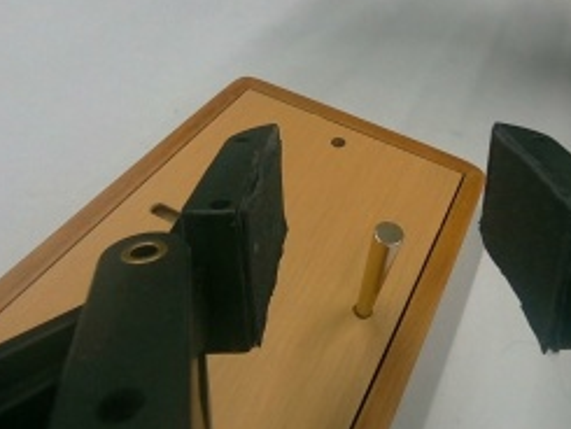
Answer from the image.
Prompt: Pixel [236, 101] — depth? Roughly is fine.
Response: about 24 centimeters

Prompt: is pixel [411, 54] behind pixel [110, 87] depth-wise
Response: yes

Prompt: Along the viewing direction, how far away is pixel [292, 15]? Roughly is fine.
Response: about 35 centimeters

Prompt: How far is pixel [462, 115] located from pixel [92, 103]? Roughly is fine.
Response: about 20 centimeters

Prompt: How far off is pixel [527, 36] from whoever took this picture? Roughly is fine.
Response: about 35 centimeters

Prompt: Depth estimate for pixel [462, 115], please. Roughly is fine.
Response: about 28 centimeters

Prompt: How much is the distance from pixel [411, 54] to pixel [292, 15]? Roughly is fine.
Response: about 9 centimeters

